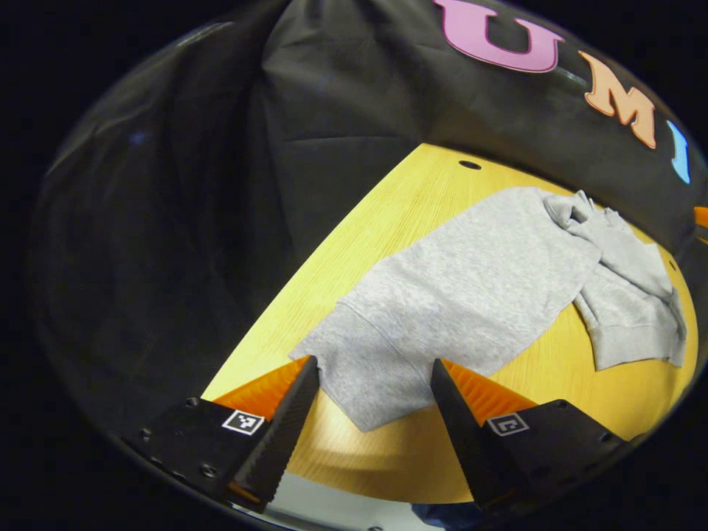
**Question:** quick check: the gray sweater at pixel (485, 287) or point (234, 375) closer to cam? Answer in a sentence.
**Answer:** In the depth comparison of the gray sweater at pixel (485, 287) and point (234, 375), the closer one is point (234, 375).

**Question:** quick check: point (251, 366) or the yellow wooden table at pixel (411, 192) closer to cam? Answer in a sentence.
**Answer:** In the depth comparison of point (251, 366) and the yellow wooden table at pixel (411, 192), the closer one is point (251, 366).

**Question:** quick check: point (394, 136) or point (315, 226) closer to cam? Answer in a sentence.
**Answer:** In the depth comparison of point (394, 136) and point (315, 226), the closer one is point (394, 136).

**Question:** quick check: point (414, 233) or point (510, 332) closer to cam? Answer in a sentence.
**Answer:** In the depth comparison of point (414, 233) and point (510, 332), the closer one is point (510, 332).

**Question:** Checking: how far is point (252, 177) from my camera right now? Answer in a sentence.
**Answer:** Point (252, 177) has a depth from the camera of 48.7 centimetres.

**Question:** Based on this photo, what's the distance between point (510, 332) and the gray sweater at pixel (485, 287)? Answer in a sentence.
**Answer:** As the crow flies, point (510, 332) to the gray sweater at pixel (485, 287) is 5.2 centimetres.

